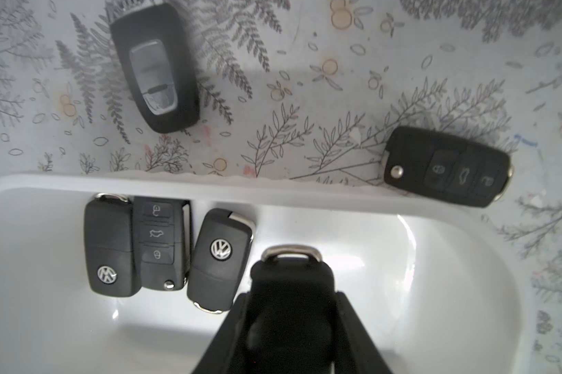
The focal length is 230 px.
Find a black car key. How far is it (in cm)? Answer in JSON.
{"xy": [439, 166], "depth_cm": 12.4}
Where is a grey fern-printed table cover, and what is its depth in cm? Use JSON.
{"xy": [334, 56], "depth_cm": 13.3}
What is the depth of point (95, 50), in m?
0.145
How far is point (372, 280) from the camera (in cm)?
15.5
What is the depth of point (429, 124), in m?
0.136
